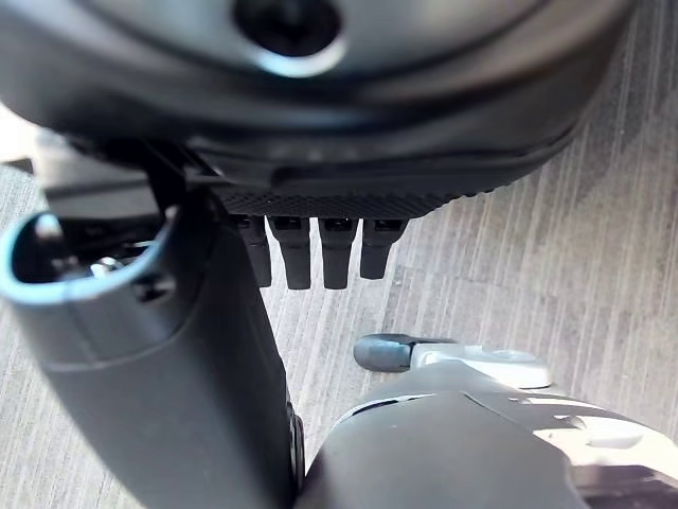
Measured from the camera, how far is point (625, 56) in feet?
1.946

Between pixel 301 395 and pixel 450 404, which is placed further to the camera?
pixel 301 395

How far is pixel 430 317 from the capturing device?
0.561 metres

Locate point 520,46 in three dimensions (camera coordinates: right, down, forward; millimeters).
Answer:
(25, -30, 43)

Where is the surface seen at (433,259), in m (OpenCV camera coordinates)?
(0.172, -0.011, 0.568)

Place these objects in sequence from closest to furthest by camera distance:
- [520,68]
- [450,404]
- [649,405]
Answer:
1. [520,68]
2. [450,404]
3. [649,405]

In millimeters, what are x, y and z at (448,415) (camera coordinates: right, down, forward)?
(31, 42, 90)

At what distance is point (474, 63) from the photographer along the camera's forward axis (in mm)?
44

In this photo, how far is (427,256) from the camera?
569 millimetres

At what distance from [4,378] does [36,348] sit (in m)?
0.830

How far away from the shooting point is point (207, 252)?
2.33 inches

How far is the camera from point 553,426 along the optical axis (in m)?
0.085

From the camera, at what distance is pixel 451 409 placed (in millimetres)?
92

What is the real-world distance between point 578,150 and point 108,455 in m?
0.750

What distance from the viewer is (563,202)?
1.876ft

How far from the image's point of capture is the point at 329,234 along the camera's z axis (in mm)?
132

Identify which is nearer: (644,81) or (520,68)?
(520,68)

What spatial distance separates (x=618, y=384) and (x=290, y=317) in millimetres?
583

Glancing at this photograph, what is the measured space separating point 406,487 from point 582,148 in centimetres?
70.7

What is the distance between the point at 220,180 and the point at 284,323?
528 millimetres

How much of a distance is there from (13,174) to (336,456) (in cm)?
85.5

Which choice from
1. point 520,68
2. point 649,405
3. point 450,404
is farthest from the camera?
point 649,405
